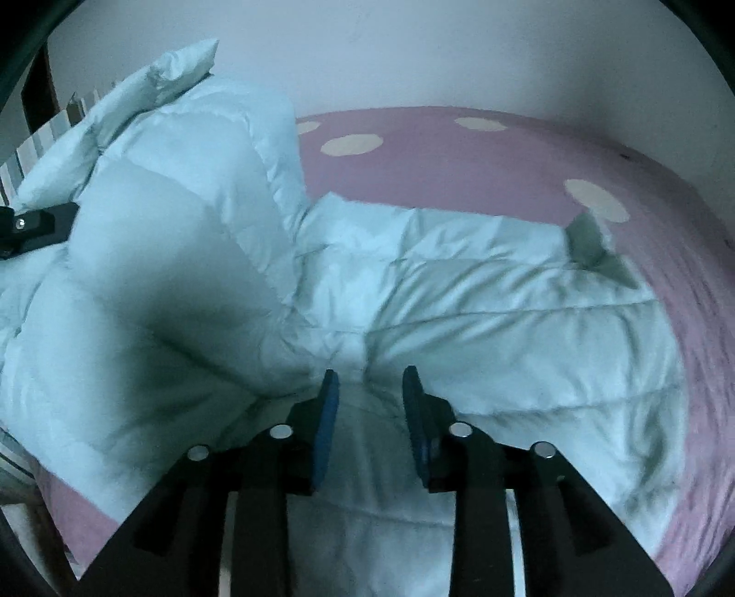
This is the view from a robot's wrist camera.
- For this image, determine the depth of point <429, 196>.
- 11.2 inches.
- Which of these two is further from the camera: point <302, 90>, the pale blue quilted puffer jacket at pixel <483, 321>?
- Farther: point <302, 90>
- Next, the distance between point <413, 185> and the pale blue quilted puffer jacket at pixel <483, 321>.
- Estimated: 8.4 inches.
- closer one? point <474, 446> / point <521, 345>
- Point <474, 446> is closer.
